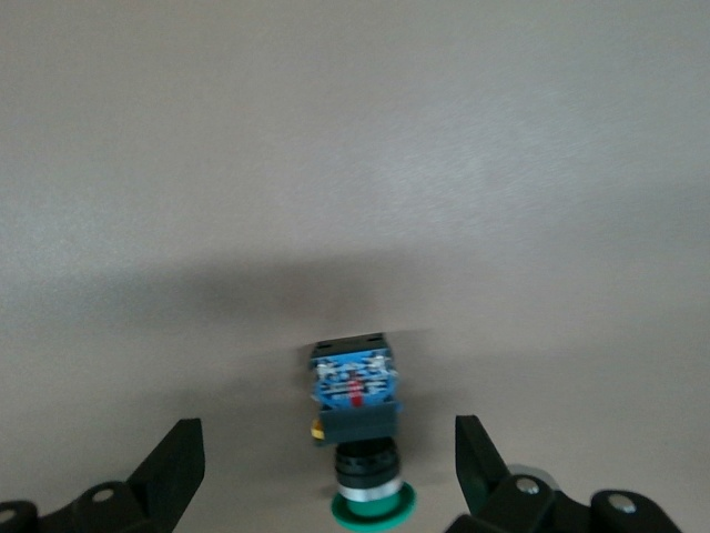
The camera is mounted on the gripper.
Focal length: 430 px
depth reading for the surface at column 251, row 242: 19.6 cm
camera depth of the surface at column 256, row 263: 19.7 cm
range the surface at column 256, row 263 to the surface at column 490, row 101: 12.8 cm
